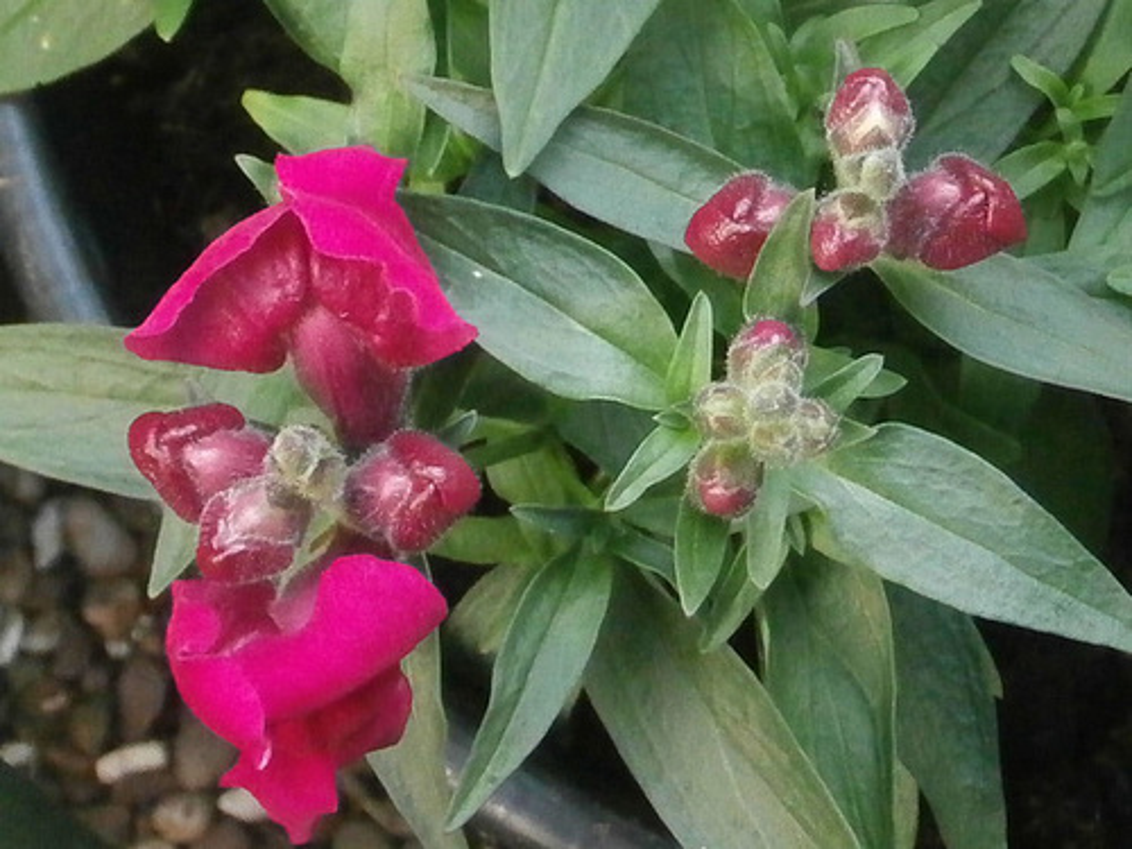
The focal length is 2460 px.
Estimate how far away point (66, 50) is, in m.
0.292
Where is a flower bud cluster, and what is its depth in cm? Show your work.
Pixel: (865, 195)
Opposite edges: (689, 223), (1006, 186)
Size in pixels = √((1006 − 689)² + (223 − 186)²) = 319 px
True size ≈ 3.0 cm
Depth = focal length × true size ÷ size in pixels = 2460 × 3.0 ÷ 319 = 23.1 cm
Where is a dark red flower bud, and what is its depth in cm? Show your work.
Pixel: (954, 216)
Opposite edges: (890, 225), (1019, 204)
Size in pixels = √((1019 − 890)² + (225 − 204)²) = 131 px
True size ≈ 1.2 cm
Depth = focal length × true size ÷ size in pixels = 2460 × 1.2 ÷ 131 = 22.5 cm
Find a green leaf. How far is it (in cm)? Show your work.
Pixel: (603, 161)
Opposite edges: (408, 87), (705, 200)
Size in pixels = √((705 − 408)² + (200 − 87)²) = 318 px
True size ≈ 3.2 cm
Depth = focal length × true size ÷ size in pixels = 2460 × 3.2 ÷ 318 = 24.8 cm
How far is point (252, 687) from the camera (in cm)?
21.1
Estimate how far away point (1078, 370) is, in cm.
24.6
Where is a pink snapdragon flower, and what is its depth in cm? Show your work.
Pixel: (315, 293)
Opposite edges: (130, 333), (433, 279)
Size in pixels = √((433 − 130)² + (333 − 279)²) = 308 px
True size ≈ 2.8 cm
Depth = focal length × true size ÷ size in pixels = 2460 × 2.8 ÷ 308 = 22.4 cm
